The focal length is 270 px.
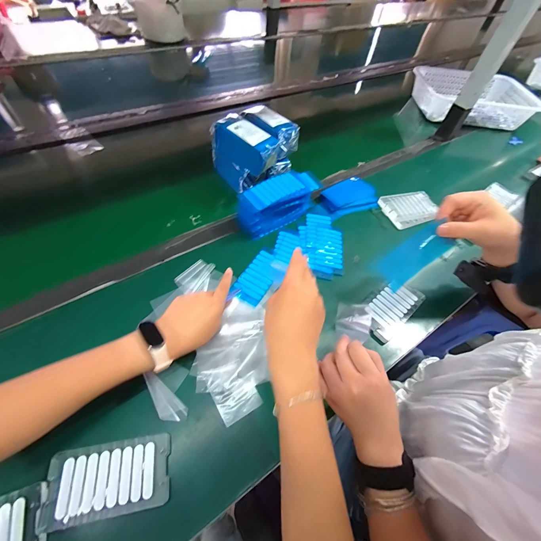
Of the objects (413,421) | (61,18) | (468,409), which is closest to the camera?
(468,409)

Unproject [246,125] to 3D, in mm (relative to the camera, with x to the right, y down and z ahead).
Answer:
(-47, -282, 531)

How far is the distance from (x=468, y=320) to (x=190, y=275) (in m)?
0.89

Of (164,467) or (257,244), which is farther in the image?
(257,244)

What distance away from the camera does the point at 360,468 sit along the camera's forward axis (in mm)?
330

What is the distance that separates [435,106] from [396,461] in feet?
3.17

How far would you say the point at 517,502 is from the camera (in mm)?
214

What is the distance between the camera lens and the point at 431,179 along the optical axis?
2.351 ft

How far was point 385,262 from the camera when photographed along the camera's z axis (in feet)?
1.68

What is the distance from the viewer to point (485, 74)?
26.15 inches

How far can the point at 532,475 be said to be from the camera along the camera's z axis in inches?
9.17

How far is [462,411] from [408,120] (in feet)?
3.15

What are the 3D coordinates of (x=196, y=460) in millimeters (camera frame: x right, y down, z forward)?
(-88, 226, 324)

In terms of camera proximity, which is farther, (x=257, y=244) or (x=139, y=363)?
(x=257, y=244)

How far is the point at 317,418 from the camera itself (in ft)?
0.89

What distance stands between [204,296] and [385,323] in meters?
0.29

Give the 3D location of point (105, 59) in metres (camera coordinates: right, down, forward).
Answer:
(-0.608, -0.776, 1.004)

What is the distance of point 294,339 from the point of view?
29.8cm

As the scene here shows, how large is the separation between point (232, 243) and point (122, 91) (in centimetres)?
103.0

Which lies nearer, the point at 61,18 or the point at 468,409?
the point at 468,409

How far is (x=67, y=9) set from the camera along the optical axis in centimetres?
112.8

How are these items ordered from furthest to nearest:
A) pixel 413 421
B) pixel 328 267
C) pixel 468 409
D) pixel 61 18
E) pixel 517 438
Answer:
pixel 61 18
pixel 328 267
pixel 413 421
pixel 468 409
pixel 517 438

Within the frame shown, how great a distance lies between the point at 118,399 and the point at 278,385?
22.1cm
